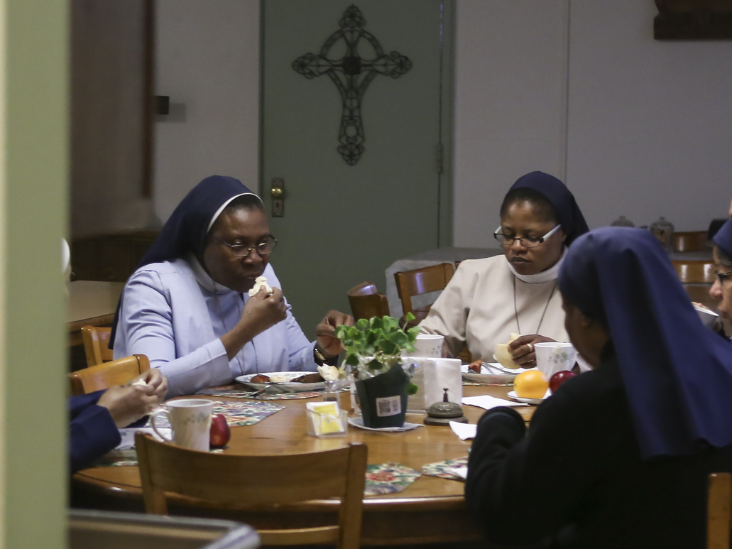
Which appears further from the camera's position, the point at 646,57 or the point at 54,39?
the point at 646,57

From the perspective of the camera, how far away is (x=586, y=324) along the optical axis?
9.16ft

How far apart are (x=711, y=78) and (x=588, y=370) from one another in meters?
5.36

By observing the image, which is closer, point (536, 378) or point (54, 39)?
point (54, 39)

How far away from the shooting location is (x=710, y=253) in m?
7.33

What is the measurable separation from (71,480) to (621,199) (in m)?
5.89

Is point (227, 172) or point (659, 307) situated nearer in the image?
point (659, 307)

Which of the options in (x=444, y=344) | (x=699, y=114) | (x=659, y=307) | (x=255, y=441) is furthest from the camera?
(x=699, y=114)

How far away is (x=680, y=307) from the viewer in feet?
8.65

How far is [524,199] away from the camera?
4445 mm

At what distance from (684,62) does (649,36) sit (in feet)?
0.77

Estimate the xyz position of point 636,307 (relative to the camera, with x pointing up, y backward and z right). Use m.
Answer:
(-0.06, -2.63, 0.47)

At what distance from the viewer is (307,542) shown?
2.48 m

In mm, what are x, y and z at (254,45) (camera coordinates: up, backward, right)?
(1315, -8630, -644)

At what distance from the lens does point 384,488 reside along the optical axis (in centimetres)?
275

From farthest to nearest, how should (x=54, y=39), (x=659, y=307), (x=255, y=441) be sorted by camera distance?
(x=255, y=441) → (x=659, y=307) → (x=54, y=39)

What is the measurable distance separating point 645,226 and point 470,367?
433 cm

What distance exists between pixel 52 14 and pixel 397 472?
6.24 feet

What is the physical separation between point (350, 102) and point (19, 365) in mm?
7571

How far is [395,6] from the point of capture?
334 inches

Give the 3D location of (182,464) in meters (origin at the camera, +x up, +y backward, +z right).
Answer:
(-0.32, -2.50, -0.31)

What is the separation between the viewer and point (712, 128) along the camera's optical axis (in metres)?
8.25

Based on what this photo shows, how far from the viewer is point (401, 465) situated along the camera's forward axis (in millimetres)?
2953
